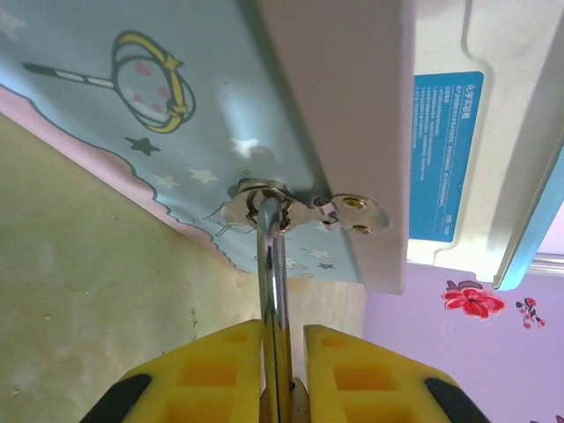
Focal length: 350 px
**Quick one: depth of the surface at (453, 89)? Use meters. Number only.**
0.226

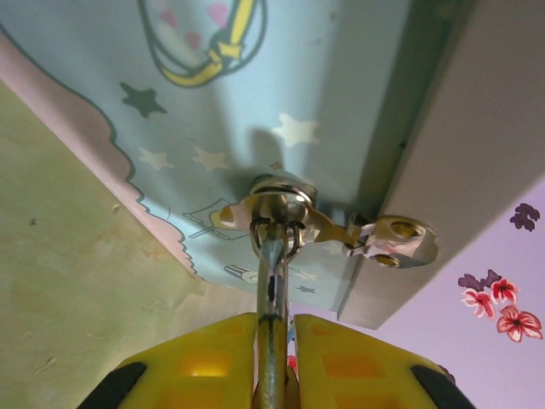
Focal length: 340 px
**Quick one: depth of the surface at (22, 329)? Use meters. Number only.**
0.063

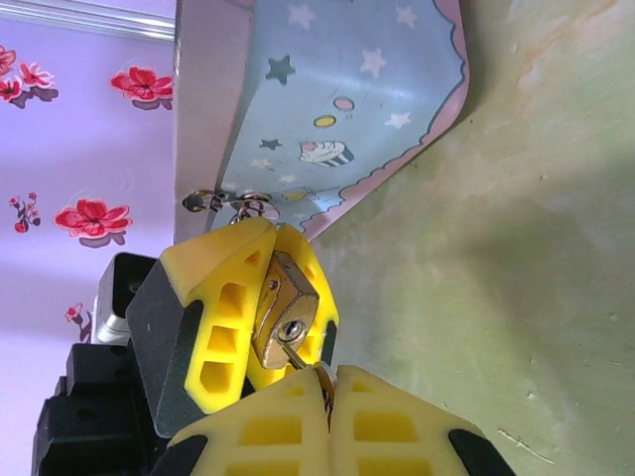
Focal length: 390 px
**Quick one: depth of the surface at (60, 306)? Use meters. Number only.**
0.634

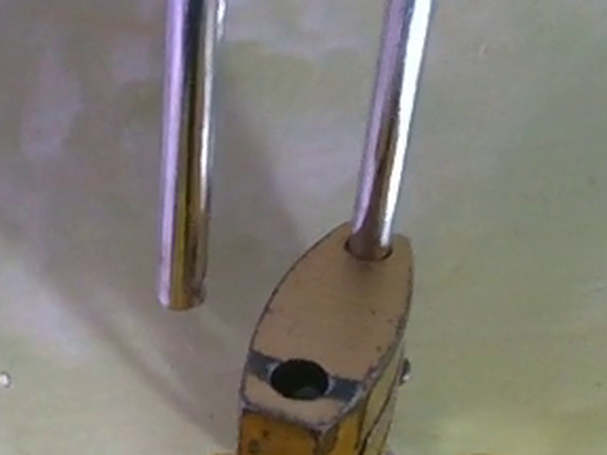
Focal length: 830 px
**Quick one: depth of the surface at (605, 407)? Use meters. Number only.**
0.092

